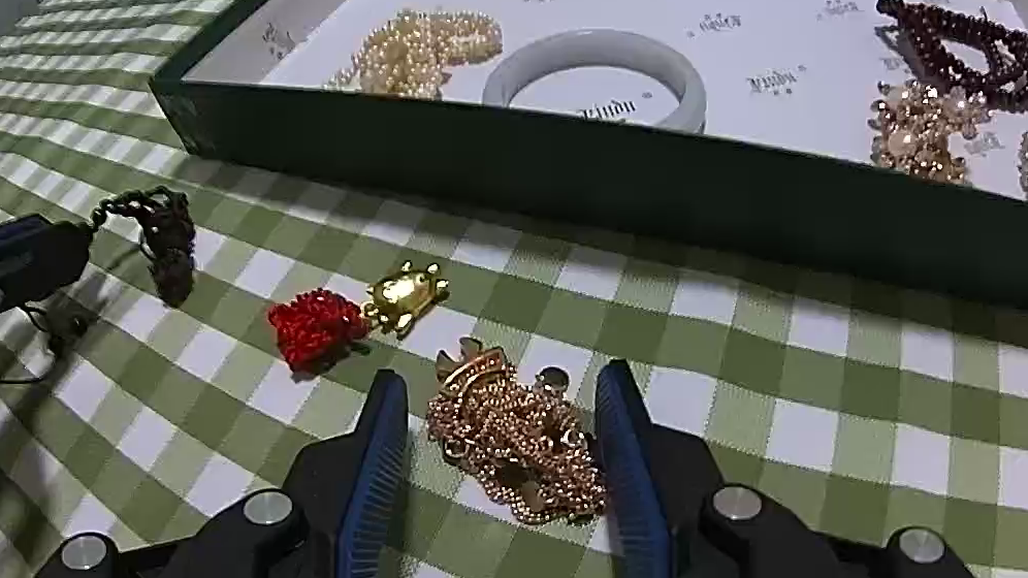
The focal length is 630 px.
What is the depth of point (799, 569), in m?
0.061
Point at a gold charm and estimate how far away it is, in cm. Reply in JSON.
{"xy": [406, 294], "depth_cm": 15.1}
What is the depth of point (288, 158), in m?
0.191
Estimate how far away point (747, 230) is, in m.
0.142
